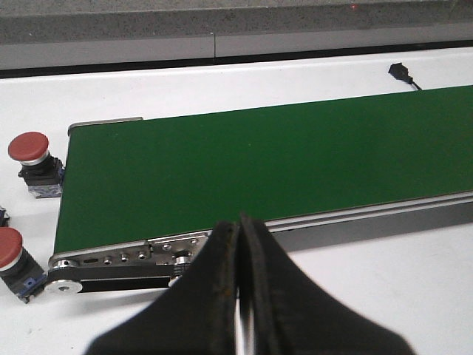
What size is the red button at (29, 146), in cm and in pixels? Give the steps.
Physical span ~ 3.6 cm
Edges: (9, 146), (47, 146)
Span in pixels = 47 - 9 = 38 px
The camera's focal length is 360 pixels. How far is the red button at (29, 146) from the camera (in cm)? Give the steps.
Distance = focal length * physical span / span in pixels = 360 * 3.6 / 38 = 34.1 cm
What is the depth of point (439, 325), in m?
0.343
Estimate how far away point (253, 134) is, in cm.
39.6
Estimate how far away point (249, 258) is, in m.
0.096
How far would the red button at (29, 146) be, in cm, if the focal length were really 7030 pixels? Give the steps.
Distance = focal length * physical span / span in pixels = 7030 * 3.6 / 38 = 666.0 cm
